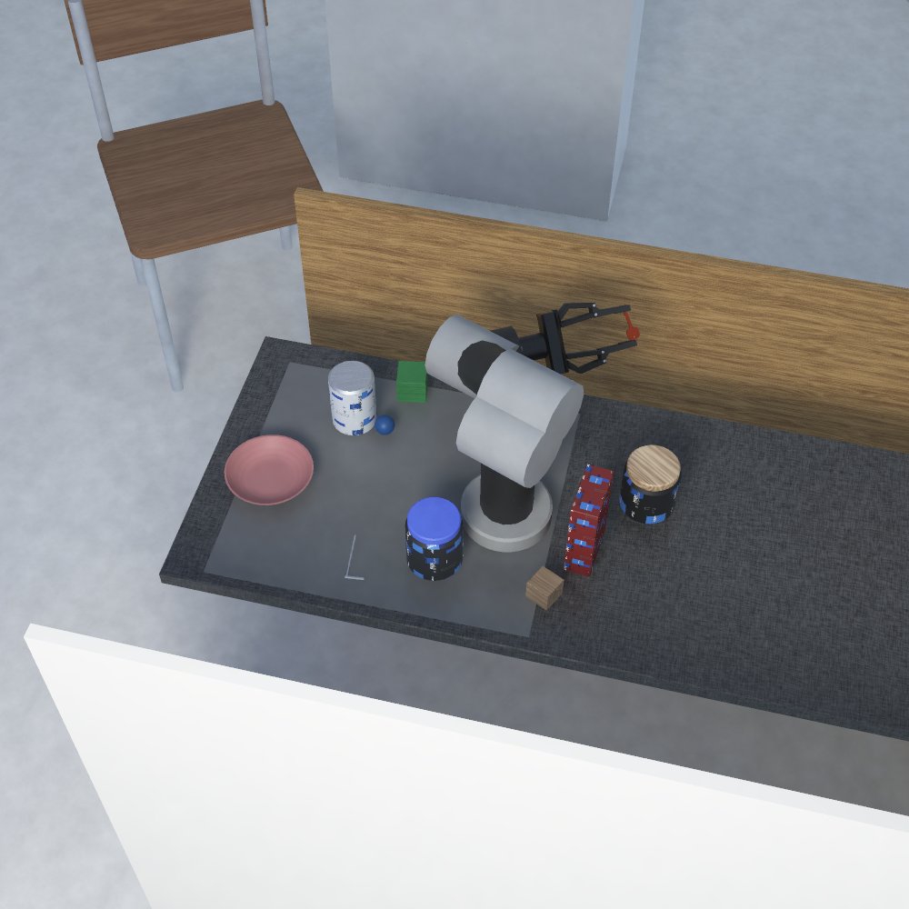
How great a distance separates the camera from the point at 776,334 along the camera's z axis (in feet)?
7.99

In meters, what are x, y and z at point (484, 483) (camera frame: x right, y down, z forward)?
(0.046, 0.043, 2.065)

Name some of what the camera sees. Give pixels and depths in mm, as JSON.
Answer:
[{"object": "bowl", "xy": [268, 470], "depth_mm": 2218}, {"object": "ball", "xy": [384, 424], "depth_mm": 2245}]

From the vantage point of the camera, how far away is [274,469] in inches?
87.39

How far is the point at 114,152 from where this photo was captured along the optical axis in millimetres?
3110

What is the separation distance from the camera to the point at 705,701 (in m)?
2.77

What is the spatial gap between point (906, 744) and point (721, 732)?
0.36m

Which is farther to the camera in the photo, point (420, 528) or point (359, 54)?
point (359, 54)

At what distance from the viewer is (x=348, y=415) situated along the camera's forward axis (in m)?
2.22

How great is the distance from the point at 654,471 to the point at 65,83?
8.647 feet

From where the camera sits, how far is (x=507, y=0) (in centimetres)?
319.8

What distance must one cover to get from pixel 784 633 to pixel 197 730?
2.843ft

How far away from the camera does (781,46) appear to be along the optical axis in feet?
13.54

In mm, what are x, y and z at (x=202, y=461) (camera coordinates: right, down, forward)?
(-577, 16, 3144)

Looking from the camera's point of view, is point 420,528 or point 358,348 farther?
point 358,348

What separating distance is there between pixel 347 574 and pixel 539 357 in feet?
1.54

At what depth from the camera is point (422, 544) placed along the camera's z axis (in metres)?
2.02

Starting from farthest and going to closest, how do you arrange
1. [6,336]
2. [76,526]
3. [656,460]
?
[6,336], [76,526], [656,460]
